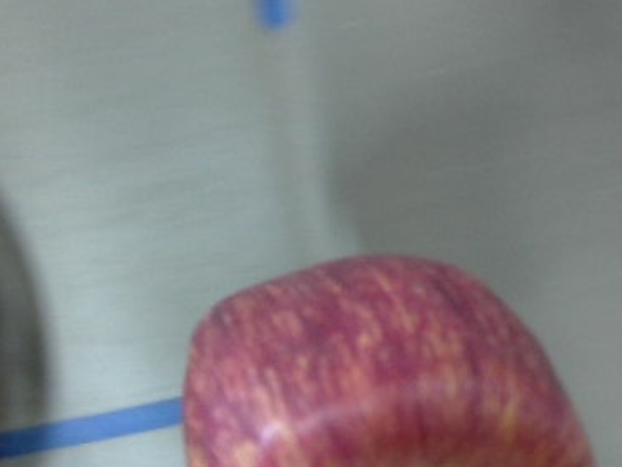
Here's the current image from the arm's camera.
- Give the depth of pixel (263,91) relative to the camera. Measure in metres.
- Approx. 0.248 m
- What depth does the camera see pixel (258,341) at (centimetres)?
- Approx. 11.2 cm
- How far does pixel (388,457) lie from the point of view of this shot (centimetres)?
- Approx. 10.3 cm
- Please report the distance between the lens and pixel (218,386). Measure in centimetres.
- Approx. 11.0 cm
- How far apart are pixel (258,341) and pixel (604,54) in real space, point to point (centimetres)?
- Approx. 17.7 cm
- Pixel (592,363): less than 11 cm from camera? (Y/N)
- N
